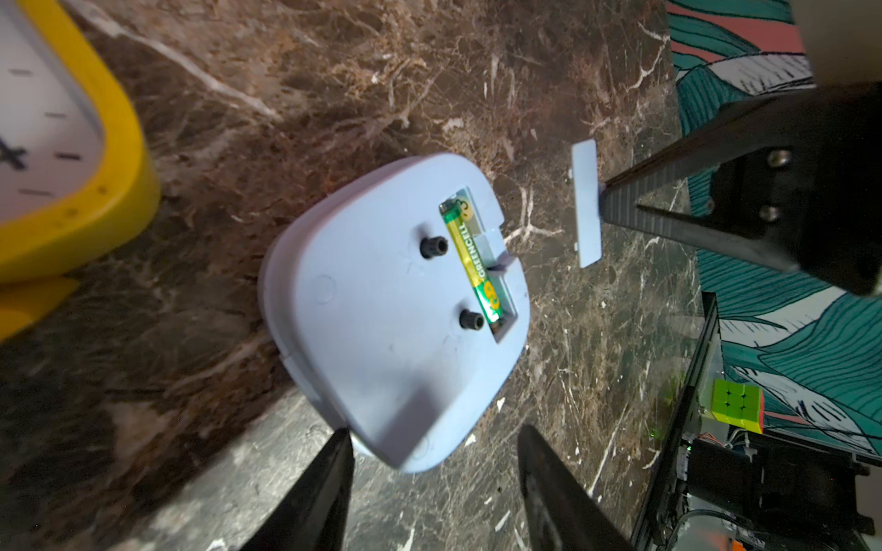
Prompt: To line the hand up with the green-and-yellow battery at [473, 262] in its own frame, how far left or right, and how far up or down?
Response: right: 1.5 cm, then up: 3.6 cm

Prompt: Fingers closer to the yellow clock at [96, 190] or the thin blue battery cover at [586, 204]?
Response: yellow clock

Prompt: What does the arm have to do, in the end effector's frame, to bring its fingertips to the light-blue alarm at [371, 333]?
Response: left: 1.8 cm, then up: 3.2 cm, then forward: 0.9 cm

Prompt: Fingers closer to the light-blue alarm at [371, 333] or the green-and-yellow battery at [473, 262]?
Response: light-blue alarm

